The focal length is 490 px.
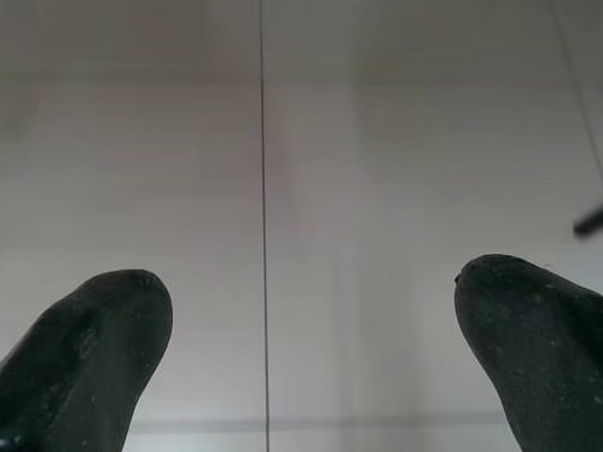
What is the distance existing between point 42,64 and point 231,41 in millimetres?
334

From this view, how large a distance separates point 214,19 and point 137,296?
36.52 inches

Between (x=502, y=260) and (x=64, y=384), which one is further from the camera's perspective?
(x=502, y=260)

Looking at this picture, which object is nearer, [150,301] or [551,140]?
[150,301]

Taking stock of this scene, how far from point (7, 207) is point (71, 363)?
2.731 feet

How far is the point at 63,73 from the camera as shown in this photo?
2.775ft

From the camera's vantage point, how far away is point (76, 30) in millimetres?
881

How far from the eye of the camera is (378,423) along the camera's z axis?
0.640 metres

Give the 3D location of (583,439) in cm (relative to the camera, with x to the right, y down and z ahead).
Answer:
(3.8, 2.9, 6.7)

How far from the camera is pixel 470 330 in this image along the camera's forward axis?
98 mm

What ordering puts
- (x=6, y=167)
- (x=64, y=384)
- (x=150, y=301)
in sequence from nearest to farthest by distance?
(x=64, y=384)
(x=150, y=301)
(x=6, y=167)

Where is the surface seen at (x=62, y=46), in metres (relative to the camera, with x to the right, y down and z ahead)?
(-0.427, -0.320, 0.865)

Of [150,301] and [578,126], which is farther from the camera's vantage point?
[578,126]

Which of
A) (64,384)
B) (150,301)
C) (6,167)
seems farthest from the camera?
(6,167)

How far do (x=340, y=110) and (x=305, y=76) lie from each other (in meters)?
0.090

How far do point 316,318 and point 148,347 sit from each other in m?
0.614

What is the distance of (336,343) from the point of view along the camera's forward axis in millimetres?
679

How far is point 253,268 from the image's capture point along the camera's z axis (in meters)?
0.717

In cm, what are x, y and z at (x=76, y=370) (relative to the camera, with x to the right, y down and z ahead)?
(-2.9, 1.9, 6.1)

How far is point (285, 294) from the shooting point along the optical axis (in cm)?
70.5

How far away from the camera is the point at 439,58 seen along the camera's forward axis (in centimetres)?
93.2

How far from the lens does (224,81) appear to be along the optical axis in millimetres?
859

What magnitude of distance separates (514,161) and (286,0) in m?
0.513
